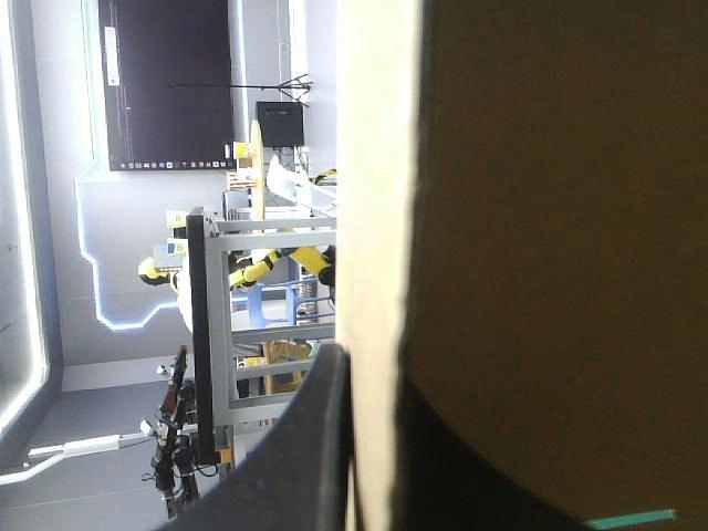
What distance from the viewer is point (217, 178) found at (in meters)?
5.095

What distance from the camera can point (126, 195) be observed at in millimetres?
5012

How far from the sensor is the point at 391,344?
0.103 meters

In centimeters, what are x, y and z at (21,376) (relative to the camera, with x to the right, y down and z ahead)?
(-277.7, 117.4, 468.4)

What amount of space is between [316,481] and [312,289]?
4032mm

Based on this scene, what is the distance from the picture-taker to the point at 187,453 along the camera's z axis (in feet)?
5.980

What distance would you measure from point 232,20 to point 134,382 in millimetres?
3436

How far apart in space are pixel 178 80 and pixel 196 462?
12.586 feet

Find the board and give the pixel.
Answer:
(553, 221)

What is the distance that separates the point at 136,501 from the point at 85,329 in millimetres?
1981

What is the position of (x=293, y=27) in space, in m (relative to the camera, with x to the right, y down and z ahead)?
(-0.487, -1.845, 4.794)

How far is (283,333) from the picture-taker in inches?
105.64

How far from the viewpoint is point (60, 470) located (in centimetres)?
409.2

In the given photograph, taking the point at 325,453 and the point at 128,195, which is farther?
the point at 128,195

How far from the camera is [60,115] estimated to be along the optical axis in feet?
15.872

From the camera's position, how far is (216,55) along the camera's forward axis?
15.936ft

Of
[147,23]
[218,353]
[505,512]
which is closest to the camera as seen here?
[505,512]

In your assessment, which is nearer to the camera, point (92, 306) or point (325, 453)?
point (325, 453)
